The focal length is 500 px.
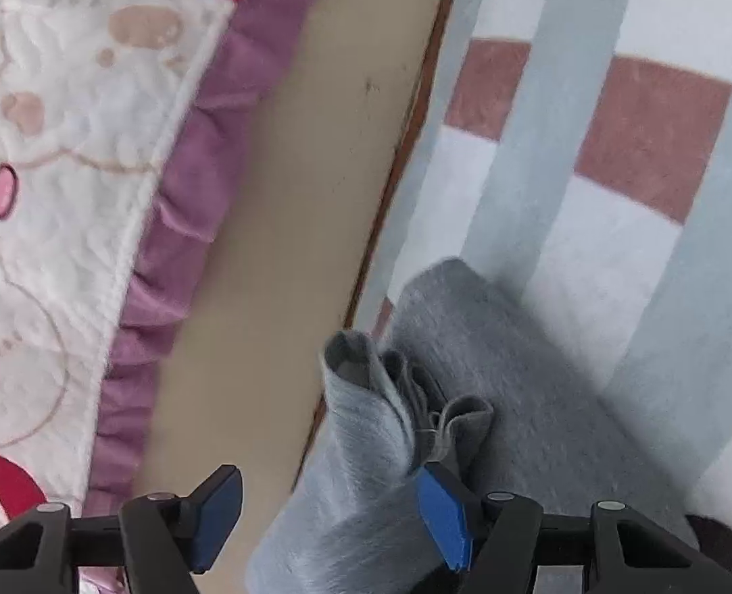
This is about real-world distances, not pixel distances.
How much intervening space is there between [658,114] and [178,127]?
0.885 ft

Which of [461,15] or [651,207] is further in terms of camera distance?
[461,15]

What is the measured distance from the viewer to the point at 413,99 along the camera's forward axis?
1.246 feet

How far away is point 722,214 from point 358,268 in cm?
30.4

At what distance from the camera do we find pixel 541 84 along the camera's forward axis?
0.250 m

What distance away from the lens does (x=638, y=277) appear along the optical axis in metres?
0.188

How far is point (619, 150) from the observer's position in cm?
20.1

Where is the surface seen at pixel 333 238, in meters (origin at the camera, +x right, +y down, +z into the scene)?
(-0.026, -0.047, 0.403)

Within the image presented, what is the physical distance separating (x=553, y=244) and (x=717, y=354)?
0.102m

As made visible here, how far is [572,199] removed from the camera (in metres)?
0.226

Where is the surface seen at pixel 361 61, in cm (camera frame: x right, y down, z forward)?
(-0.1, -18.1, 35.3)

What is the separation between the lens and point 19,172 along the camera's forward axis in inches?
10.59

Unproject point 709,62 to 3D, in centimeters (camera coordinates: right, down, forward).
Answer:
(14.2, -10.2, 15.5)

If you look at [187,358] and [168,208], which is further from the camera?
[187,358]

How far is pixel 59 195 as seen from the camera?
0.931 ft

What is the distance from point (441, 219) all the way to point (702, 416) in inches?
8.38

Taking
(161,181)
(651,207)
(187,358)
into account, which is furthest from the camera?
(187,358)

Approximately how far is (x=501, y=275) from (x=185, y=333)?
0.251m

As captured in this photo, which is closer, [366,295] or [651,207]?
[651,207]

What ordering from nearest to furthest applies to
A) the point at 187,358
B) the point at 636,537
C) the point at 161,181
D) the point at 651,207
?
the point at 636,537
the point at 651,207
the point at 161,181
the point at 187,358

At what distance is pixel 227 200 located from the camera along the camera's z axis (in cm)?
32.0

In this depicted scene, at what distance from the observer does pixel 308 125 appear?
1.173 feet

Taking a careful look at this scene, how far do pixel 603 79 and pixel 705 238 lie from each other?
9.7 cm
